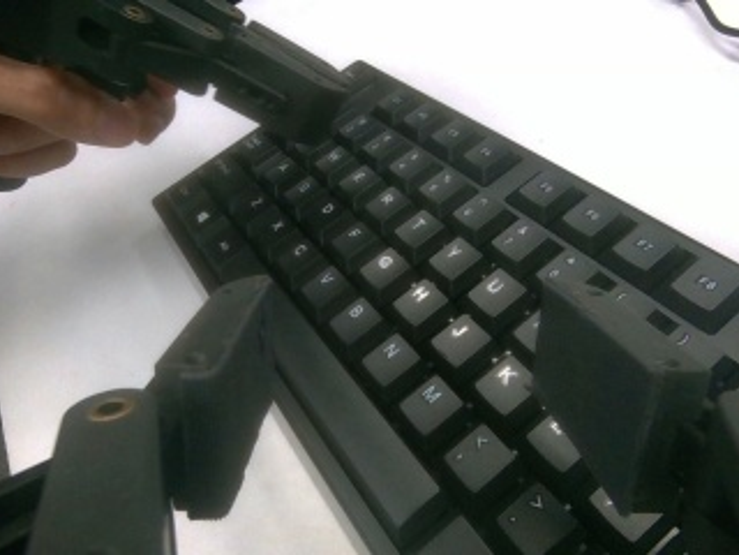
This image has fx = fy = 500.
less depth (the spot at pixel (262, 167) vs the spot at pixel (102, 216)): the spot at pixel (262, 167)
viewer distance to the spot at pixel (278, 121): 17 cm
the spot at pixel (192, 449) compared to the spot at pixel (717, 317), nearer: the spot at pixel (192, 449)
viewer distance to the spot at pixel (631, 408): 7 cm
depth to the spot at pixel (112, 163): 29 cm
